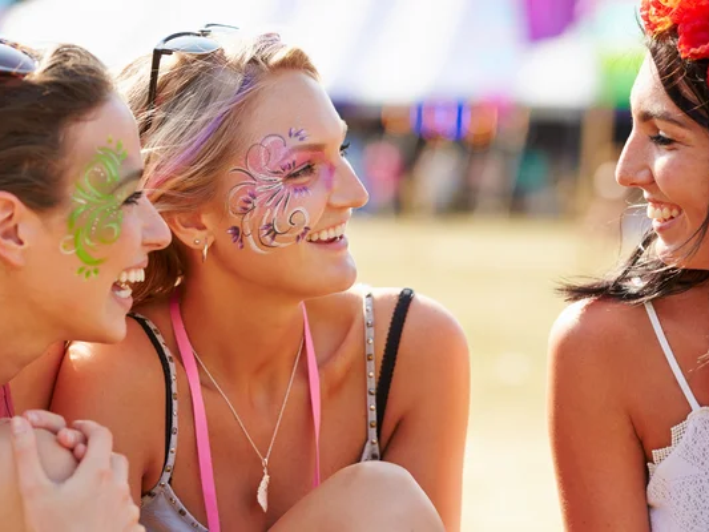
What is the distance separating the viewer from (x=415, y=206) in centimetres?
2399

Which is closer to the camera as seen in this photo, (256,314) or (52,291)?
(52,291)

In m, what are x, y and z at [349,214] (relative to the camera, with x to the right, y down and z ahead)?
(-0.01, -0.14, 3.07)

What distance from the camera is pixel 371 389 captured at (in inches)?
122

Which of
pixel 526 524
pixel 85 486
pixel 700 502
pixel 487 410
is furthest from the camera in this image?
pixel 487 410

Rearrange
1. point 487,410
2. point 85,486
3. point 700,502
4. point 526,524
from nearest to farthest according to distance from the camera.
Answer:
point 85,486
point 700,502
point 526,524
point 487,410

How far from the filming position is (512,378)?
814 centimetres

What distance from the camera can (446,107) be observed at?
2290 centimetres

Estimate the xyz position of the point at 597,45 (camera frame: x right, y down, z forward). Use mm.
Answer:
(3844, -3477, 17480)

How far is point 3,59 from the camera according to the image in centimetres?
226

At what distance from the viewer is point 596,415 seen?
9.57 ft

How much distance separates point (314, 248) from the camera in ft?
9.75

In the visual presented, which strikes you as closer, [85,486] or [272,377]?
[85,486]

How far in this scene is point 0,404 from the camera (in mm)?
2656

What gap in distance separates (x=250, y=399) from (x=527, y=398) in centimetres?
471

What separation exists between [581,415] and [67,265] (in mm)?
1394

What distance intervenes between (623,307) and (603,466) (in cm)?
42

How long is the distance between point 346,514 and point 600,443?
773 mm

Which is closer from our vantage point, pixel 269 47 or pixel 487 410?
pixel 269 47

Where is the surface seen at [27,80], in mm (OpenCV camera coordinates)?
(-680, -386, 2297)

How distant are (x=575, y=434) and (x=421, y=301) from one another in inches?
23.1

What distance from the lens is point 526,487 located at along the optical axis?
5655 millimetres

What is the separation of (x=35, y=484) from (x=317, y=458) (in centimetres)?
107
